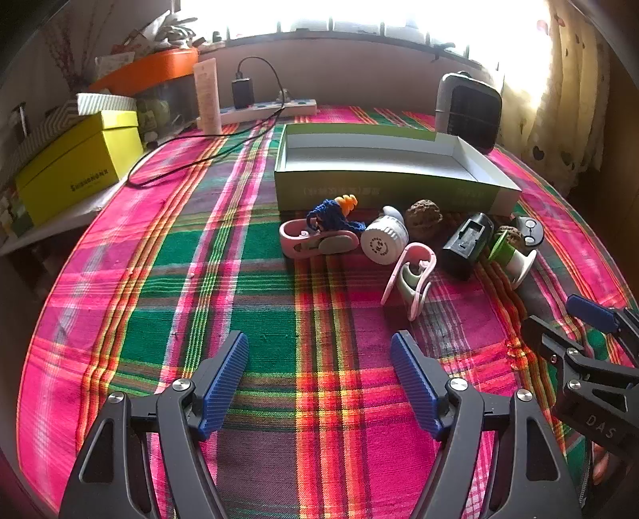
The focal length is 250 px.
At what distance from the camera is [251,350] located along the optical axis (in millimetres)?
119

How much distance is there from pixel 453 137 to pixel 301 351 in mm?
340

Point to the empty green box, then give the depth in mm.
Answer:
[383, 187], 180 mm

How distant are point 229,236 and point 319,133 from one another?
187 millimetres

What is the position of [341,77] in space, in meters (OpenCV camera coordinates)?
(0.058, -0.517, 0.507)

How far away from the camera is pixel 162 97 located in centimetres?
37.1

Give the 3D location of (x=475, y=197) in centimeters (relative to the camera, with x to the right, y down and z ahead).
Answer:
(14.3, -6.8, 18.7)

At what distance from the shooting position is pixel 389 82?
510 mm

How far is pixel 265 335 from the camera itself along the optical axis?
125 mm

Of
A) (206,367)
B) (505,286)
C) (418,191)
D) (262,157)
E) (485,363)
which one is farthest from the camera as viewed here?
(262,157)

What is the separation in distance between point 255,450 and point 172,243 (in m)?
0.16

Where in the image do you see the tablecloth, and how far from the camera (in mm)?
[239, 239], 175 mm

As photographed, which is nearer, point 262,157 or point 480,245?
point 480,245

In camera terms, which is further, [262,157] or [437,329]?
[262,157]

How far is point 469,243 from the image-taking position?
0.14 meters

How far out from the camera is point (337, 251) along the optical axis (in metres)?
0.16

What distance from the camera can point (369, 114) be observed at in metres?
0.46

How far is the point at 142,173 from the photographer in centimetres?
27.7

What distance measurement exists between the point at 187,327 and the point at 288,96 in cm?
52.1
